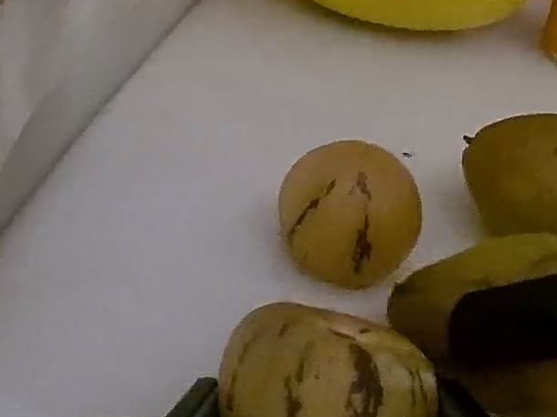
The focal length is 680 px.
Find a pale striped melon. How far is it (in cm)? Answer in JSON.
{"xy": [327, 402], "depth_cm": 12.8}
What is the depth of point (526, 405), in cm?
16.1
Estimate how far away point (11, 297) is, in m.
0.186
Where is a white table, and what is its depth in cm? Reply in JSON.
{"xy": [157, 182], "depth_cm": 23.9}
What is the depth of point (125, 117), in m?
0.266
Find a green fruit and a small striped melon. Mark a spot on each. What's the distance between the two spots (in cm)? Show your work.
Green fruit: pixel (551, 178), depth: about 21.4 cm
Small striped melon: pixel (350, 214), depth: about 19.9 cm
Difference across the image: about 6.8 cm
Depth difference = 21.4 - 19.9 = 1.5 cm
Total distance = sqrt(difference across the image^2 + depth difference^2) = sqrt(6.8^2 + 1.5^2) = 7.0 cm
